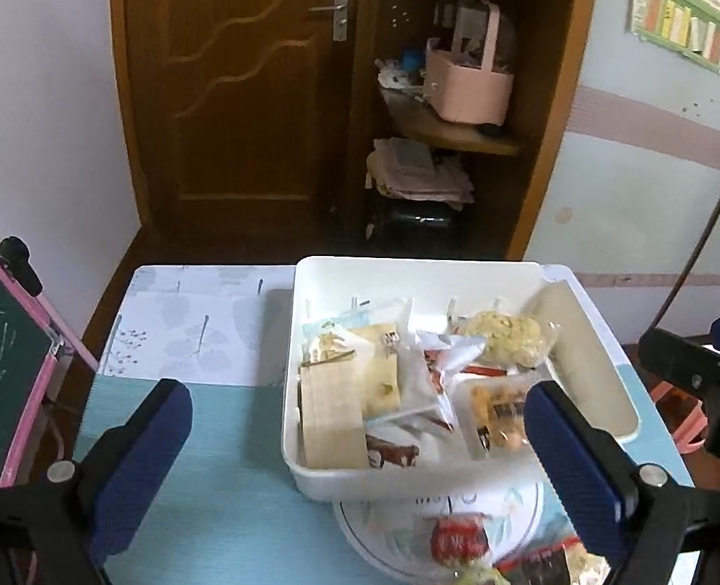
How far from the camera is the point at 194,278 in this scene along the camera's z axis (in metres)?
0.536

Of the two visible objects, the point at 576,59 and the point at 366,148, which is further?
the point at 366,148

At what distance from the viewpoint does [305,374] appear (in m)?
0.392

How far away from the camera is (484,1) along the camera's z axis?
0.785 meters

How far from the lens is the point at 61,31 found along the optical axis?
0.764 m

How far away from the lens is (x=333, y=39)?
1200mm

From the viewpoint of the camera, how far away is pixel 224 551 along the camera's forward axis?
0.290m

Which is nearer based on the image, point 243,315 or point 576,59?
point 243,315

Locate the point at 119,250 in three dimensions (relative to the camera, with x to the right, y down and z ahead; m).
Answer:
(-0.910, -0.149, 1.397)

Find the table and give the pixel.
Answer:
[192,441]

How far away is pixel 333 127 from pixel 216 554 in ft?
4.560

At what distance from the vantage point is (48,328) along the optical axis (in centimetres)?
55.1

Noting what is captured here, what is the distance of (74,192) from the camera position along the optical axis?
103.1 centimetres

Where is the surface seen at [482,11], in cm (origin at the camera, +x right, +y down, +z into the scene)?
(28.4, -63.5, 77.4)

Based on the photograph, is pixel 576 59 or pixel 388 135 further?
pixel 388 135

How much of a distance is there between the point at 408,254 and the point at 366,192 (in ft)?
1.150

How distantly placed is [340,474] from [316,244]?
146.2 cm

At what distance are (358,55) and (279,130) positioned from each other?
394 mm
